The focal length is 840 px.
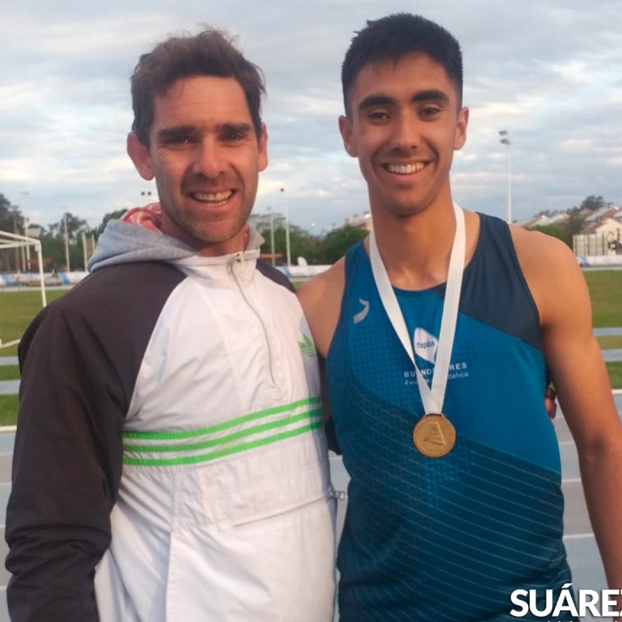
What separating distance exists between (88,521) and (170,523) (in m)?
0.18

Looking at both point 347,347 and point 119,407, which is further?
point 347,347

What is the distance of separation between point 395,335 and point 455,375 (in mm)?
180

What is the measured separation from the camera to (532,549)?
205cm

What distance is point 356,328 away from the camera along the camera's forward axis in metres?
2.17

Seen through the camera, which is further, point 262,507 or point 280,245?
point 280,245

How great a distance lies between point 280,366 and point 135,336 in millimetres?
366

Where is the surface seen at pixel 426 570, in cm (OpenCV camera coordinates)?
(28, 63, 203)

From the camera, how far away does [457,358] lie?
6.77 ft

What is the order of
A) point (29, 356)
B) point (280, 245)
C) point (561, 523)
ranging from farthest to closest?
point (280, 245), point (561, 523), point (29, 356)

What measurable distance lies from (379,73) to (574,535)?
12.1ft

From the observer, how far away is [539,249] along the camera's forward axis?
2.15m

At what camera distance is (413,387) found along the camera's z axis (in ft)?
6.82

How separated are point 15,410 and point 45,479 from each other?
27.6ft

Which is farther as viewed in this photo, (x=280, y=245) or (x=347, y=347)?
(x=280, y=245)

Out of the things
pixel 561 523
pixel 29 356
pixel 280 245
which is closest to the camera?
pixel 29 356

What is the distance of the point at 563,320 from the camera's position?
210 centimetres

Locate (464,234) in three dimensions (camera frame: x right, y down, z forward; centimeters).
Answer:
(40, -20, 220)

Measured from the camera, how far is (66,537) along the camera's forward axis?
1725 mm

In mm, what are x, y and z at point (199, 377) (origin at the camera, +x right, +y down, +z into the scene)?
(-247, 147, 1861)

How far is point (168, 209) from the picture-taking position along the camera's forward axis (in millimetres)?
2070

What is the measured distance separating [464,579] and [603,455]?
463 mm

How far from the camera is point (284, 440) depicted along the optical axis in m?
1.97
